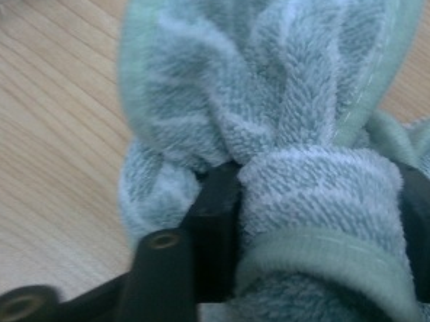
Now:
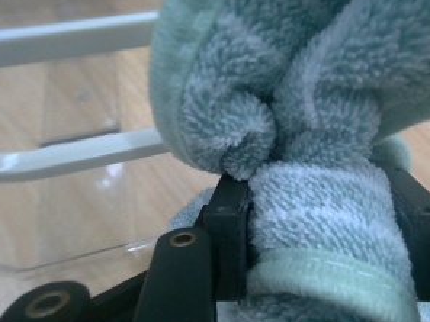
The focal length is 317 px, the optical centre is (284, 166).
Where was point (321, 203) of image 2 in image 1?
moved
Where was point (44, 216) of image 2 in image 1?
out of view
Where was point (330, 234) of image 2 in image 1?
moved
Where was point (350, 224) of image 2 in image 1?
moved
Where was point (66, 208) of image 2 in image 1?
out of view
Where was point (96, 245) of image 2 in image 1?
out of view
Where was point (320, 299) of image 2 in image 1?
moved
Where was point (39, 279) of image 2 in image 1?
out of view
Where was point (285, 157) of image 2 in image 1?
moved
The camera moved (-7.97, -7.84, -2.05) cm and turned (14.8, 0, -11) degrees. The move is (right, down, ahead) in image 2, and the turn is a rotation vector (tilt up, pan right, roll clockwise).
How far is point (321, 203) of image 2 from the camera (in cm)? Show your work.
In image 1: it moved, so can't triangulate
Depth ≈ 7.4 cm
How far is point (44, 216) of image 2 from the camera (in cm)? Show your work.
In image 1: out of view, so can't triangulate
Depth ≈ 17.2 cm
